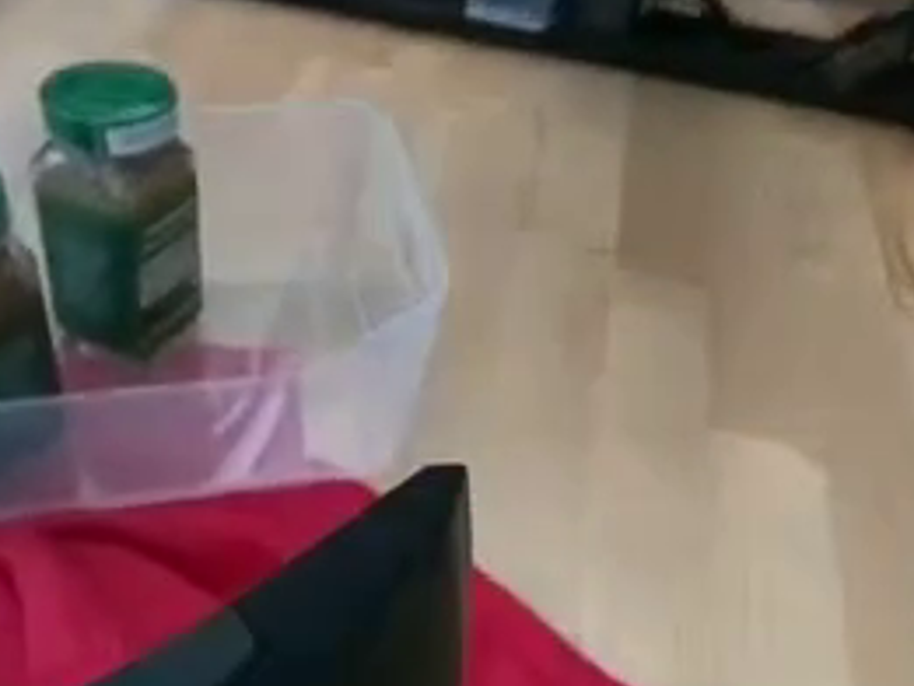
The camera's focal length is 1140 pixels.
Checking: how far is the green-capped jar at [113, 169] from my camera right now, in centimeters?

Somewhere near 38.3 centimeters.

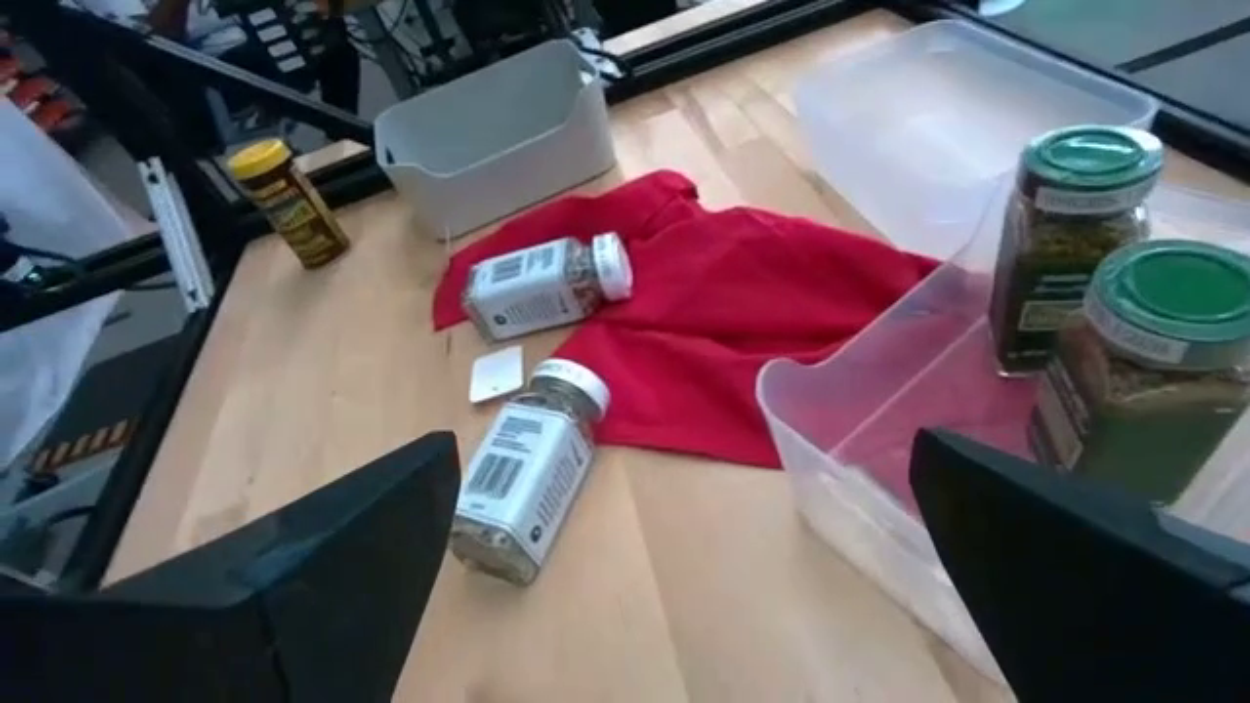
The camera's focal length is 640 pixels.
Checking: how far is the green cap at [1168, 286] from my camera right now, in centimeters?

Somewhere near 18.8 centimeters.

